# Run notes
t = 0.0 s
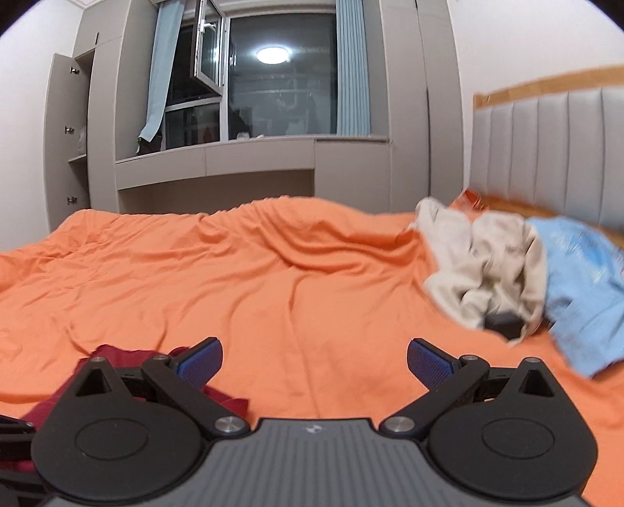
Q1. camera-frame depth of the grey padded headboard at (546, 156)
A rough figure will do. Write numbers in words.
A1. Seven hundred six millimetres.

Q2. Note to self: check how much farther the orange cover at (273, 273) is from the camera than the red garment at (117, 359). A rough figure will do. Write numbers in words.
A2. Three hundred seventy millimetres.

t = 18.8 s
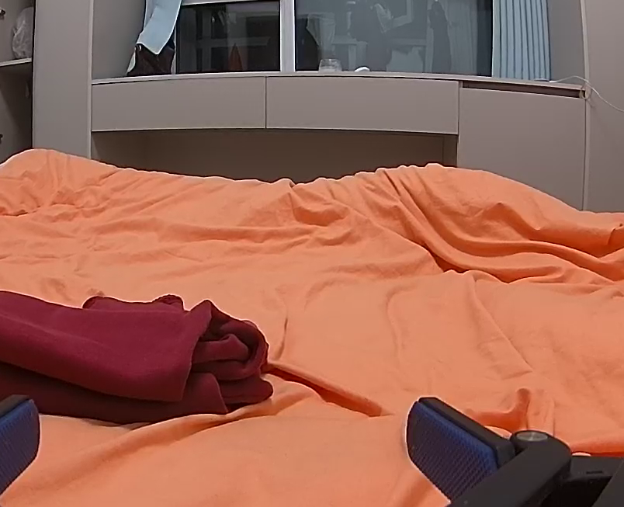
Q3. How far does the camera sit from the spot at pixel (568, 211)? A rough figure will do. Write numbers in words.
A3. Nine hundred fifty-eight millimetres.

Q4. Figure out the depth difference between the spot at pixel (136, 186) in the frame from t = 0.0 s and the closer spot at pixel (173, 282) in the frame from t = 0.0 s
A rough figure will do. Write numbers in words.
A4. One thousand sixty millimetres.

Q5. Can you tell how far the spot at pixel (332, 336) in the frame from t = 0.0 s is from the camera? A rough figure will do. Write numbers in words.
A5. Three hundred ninety-three millimetres.

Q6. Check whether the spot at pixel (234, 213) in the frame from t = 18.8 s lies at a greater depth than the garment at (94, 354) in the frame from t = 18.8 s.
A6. Yes.

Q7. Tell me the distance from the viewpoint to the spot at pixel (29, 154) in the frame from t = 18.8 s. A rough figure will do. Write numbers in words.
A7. One thousand four hundred forty-one millimetres.

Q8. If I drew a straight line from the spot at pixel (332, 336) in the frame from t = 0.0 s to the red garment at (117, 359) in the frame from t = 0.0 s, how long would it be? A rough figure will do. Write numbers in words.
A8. Three hundred thirty millimetres.

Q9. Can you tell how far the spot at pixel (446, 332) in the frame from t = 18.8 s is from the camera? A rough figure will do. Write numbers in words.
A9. Six hundred seven millimetres.

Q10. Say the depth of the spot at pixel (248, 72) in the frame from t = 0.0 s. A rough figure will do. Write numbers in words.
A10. Two thousand one hundred forty-four millimetres.

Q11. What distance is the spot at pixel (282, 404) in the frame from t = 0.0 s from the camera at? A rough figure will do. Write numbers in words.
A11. Three hundred seven millimetres.

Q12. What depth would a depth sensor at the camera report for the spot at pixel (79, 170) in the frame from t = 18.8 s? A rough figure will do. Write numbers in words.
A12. One thousand four hundred sixty-five millimetres.

